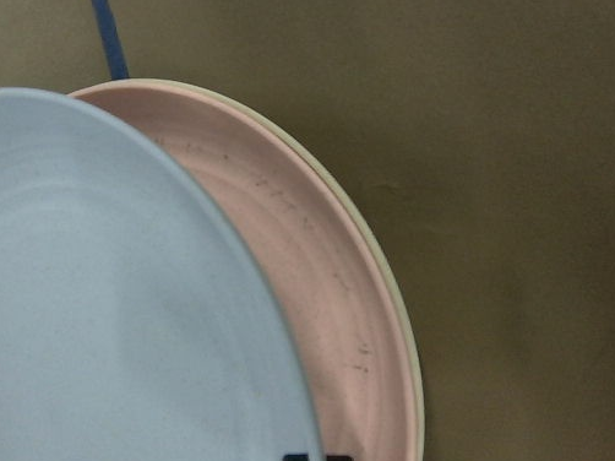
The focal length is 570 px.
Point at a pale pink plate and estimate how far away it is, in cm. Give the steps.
Location: (313, 244)
Endpoints: (163, 81), (422, 443)
Apparent span = sqrt((422 - 163)**2 + (443 - 81)**2) = 445 px
Real span ~ 15.1 cm
Depth = focal length * real span / apparent span = 570 * 15.1 / 445 = 19.3 cm
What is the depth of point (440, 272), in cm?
19.5
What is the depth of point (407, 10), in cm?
19.8
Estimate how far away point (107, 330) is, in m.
0.19
